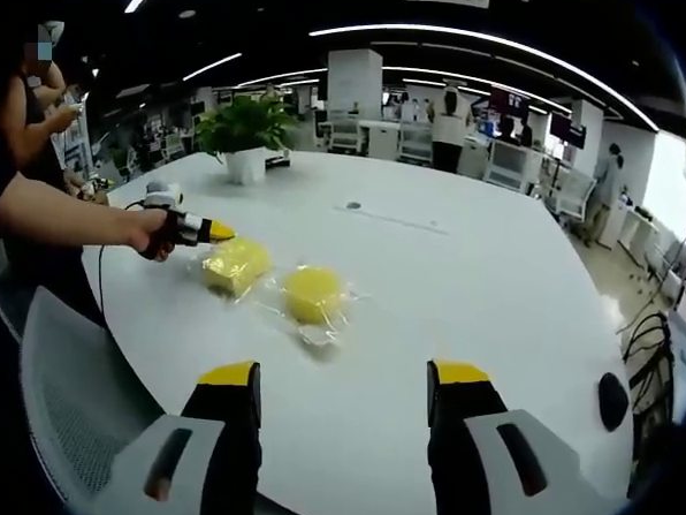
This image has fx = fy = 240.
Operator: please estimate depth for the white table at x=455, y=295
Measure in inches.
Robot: 14.2 inches
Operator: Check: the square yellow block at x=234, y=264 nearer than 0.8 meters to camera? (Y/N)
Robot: Y
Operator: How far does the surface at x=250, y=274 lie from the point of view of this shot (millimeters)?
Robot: 383 millimeters
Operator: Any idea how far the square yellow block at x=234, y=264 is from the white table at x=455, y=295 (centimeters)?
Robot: 35.8 centimeters
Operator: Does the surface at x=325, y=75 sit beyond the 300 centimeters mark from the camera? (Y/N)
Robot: Y
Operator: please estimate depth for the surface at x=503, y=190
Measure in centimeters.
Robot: 85.7 centimeters
